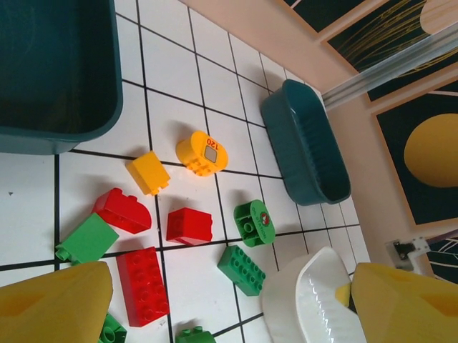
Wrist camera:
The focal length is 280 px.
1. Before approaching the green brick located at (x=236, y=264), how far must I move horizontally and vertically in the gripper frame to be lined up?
0.8 centimeters to the right, 18.1 centimeters down
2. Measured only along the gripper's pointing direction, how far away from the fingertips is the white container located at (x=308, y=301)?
Approx. 22.9 centimeters
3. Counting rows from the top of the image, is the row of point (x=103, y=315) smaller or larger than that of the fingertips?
Larger
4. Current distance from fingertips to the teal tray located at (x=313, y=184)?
Approx. 40.0 centimeters
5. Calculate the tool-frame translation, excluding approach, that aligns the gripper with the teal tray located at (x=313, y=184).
13.9 centimeters to the right, 15.2 centimeters down
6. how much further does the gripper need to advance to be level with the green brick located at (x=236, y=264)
Approx. 19.0 centimeters
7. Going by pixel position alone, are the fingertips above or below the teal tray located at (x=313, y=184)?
Below
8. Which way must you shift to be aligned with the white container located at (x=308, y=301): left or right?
Right
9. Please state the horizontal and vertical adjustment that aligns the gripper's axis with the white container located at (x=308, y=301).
12.0 centimeters to the right, 29.5 centimeters down
